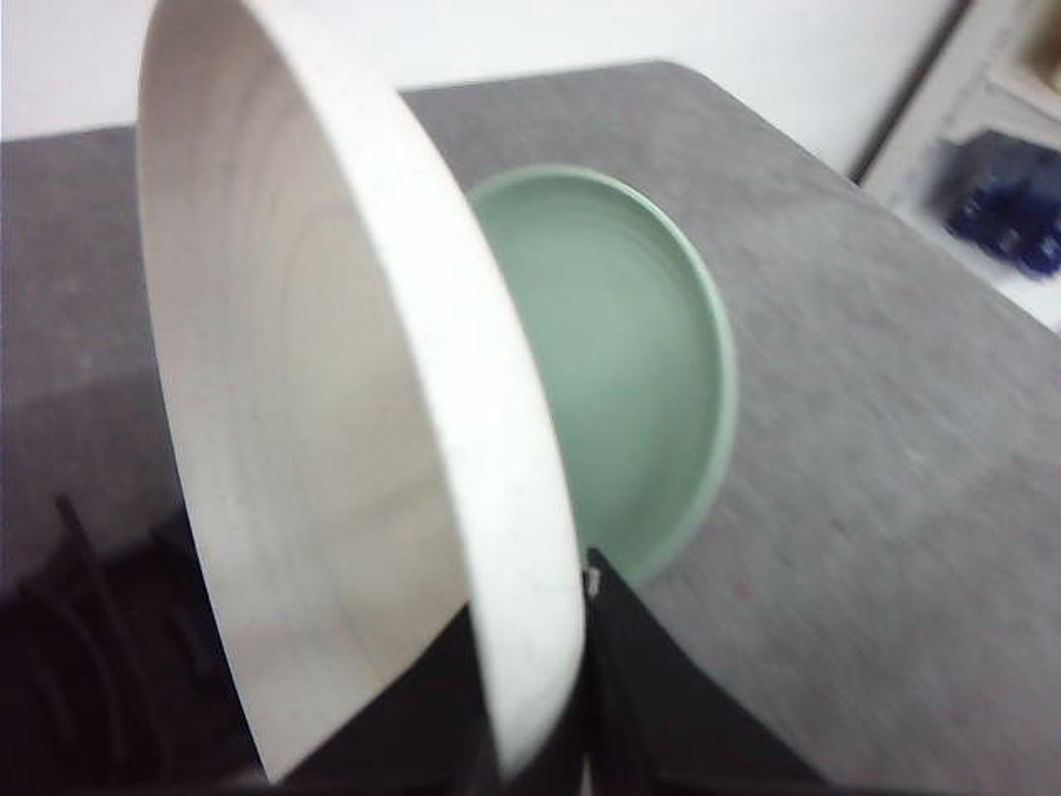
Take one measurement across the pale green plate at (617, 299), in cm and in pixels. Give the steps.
Actual size ≈ 16.9 cm
Opposite edges: (569, 166), (688, 537)
Size in pixels = √((688 − 569)² + (537 − 166)²) = 390 px
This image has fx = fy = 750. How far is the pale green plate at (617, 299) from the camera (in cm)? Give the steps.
Distance from the camera = focal length × actual size ÷ size in pixels = 750 × 16.9 ÷ 390 = 32.5 cm
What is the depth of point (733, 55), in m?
0.937
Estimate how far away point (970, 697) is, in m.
0.413
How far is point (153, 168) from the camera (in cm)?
18.7
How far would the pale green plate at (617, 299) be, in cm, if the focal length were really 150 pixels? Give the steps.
Distance from the camera = focal length × actual size ÷ size in pixels = 150 × 16.9 ÷ 390 = 6.5 cm
